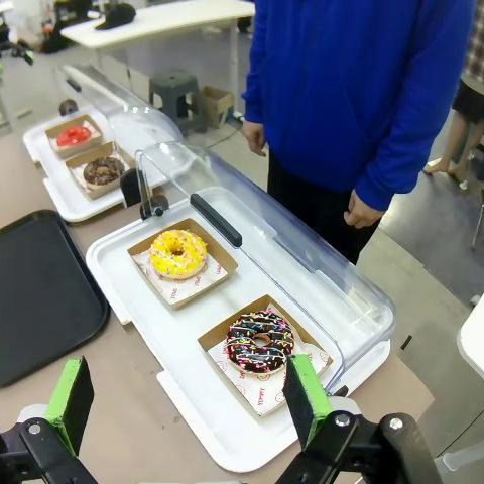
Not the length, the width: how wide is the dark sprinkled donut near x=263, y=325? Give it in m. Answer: 0.092 m
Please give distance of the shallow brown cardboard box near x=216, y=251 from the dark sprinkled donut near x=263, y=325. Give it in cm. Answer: 16.5 cm
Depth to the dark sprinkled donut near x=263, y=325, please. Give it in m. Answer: 0.490 m
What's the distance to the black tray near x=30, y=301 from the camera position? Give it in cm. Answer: 57.7 cm
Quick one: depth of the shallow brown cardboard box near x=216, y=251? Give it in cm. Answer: 60.5 cm
